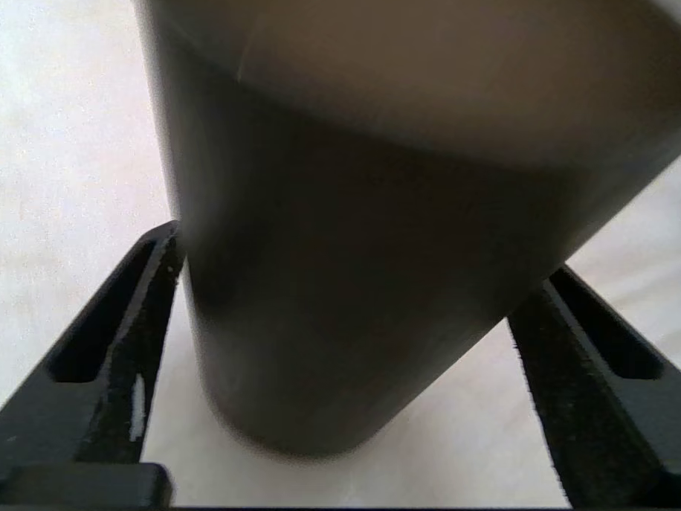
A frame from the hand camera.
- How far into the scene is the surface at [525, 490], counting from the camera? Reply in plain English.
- That's 14.6 centimetres.
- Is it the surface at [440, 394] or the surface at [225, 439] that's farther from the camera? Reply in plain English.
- That's the surface at [440, 394].
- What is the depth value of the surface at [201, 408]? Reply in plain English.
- About 13.9 centimetres from the camera.
